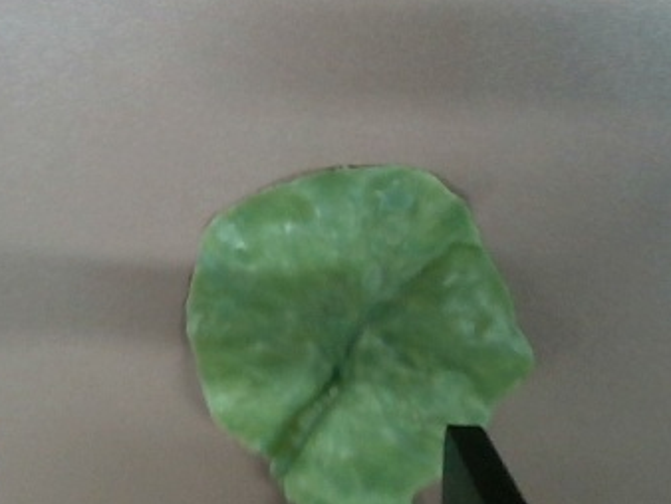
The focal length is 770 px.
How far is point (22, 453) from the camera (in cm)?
27.3
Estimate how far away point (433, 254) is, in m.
0.257
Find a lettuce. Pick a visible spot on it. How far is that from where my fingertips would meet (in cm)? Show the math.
Where the fingertips would meet: at (218, 462), depth ≈ 16.4 cm
Lettuce: at (350, 320), depth ≈ 26.1 cm
Ahead = object depth − fingertip depth = 26.1 − 16.4 = 9.7 cm
Right of the fingertips ≈ 3.9 cm
Down from the fingertips ≈ -1.2 cm
Distance = √(ahead² + right² + down²) = √(9.7² + 3.9² + (-1.2)²) = 10.5 cm
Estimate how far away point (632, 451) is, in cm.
27.2
